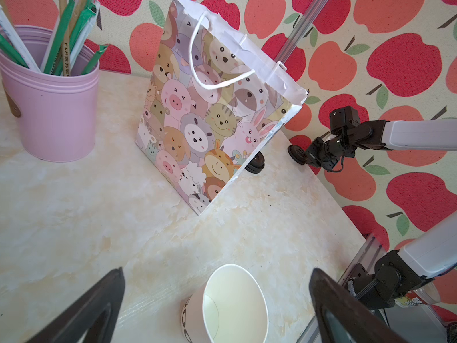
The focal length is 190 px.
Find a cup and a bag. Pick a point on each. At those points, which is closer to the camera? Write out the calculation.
Cup: pixel (224, 312), depth ~ 31.4 cm
Bag: pixel (223, 97), depth ~ 27.0 cm
Compare the depths: 27.0 < 31.4
Answer: bag
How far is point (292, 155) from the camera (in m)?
0.740
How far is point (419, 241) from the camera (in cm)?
38.0
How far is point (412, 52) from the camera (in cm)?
56.7
